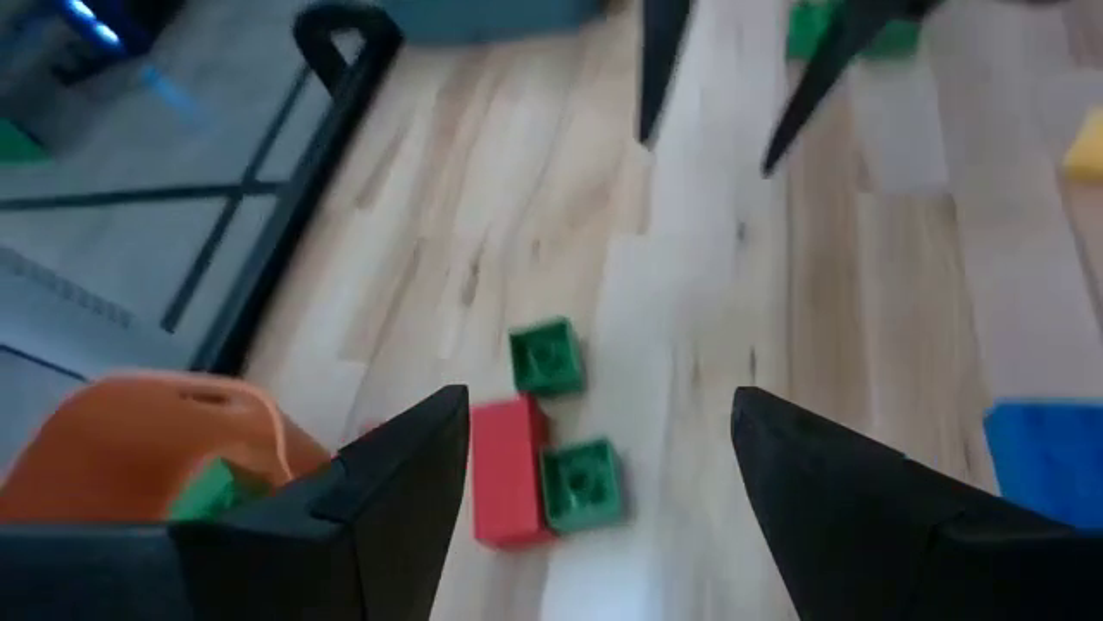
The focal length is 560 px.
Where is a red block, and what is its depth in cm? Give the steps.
Position in the image: (507, 423)
Opposite edges: (506, 402), (515, 545)
Size in pixels = sqrt((515 - 506)**2 + (545 - 402)**2) = 143 px
True size ~ 6.1 cm
Depth = focal length * true size / size in pixels = 560 * 6.1 / 143 = 23.9 cm
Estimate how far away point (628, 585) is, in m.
0.233
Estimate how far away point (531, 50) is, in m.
0.444
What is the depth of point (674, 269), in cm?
30.5
